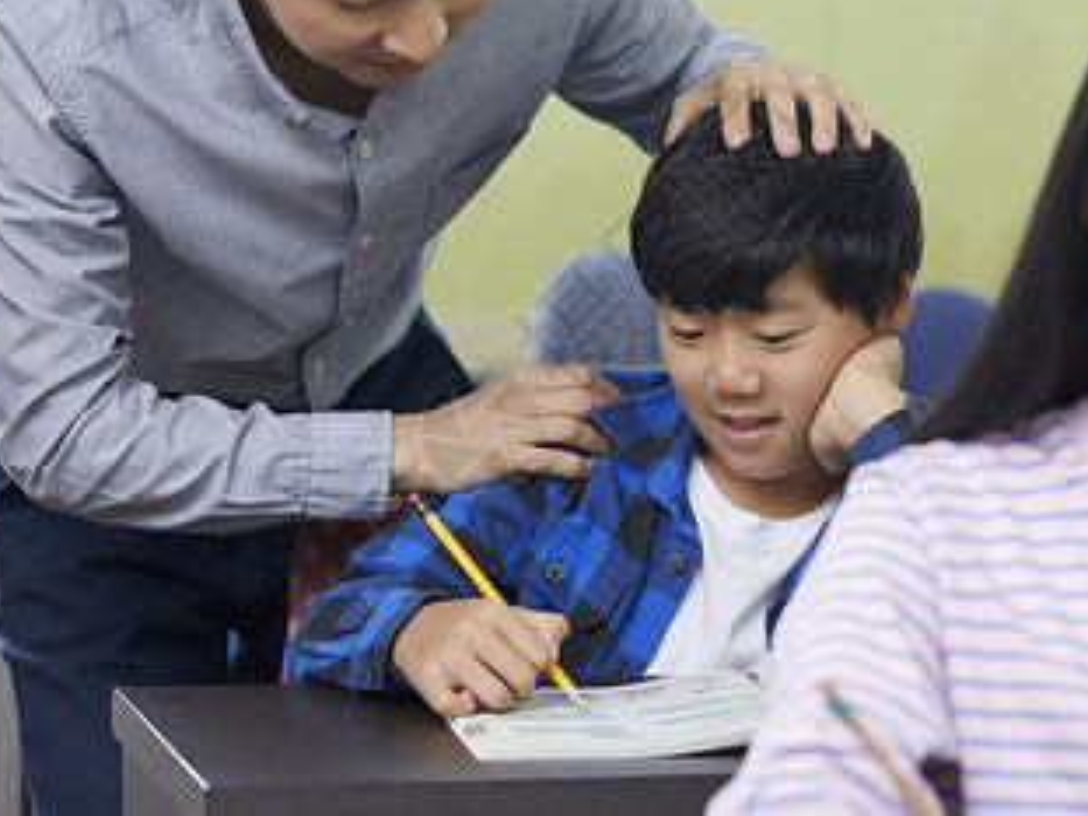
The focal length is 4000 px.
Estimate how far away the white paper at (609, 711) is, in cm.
214.1
